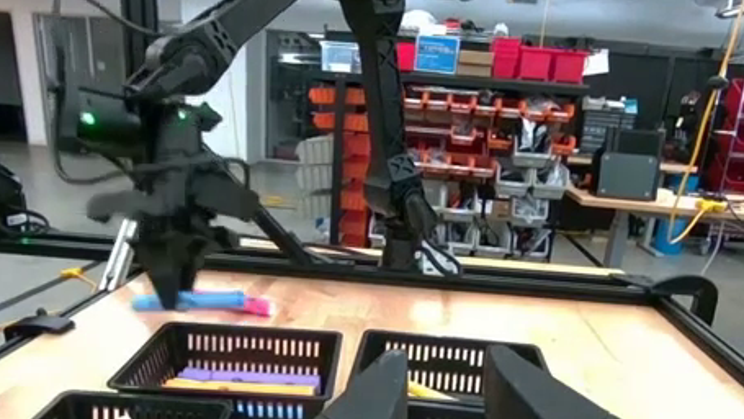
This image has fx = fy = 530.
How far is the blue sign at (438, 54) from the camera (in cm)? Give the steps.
Physical span ≈ 16.0 cm
Opposite edges: (416, 54), (458, 54)
Apparent span = 458 - 416 = 42 px
Depth = focal length × physical span / apparent span = 530 × 16.0 / 42 = 201.9 cm
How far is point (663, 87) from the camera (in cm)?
371.3
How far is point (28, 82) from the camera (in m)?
4.196
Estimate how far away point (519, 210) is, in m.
2.210
